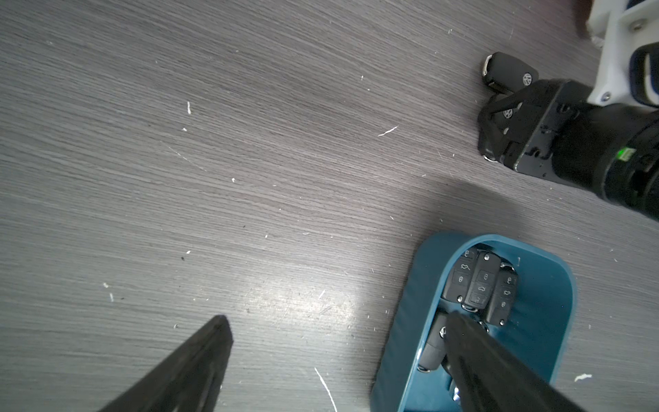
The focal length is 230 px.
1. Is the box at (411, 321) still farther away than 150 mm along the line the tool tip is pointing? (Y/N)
N
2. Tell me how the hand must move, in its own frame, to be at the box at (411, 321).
72 mm right, 106 mm down and 83 mm forward
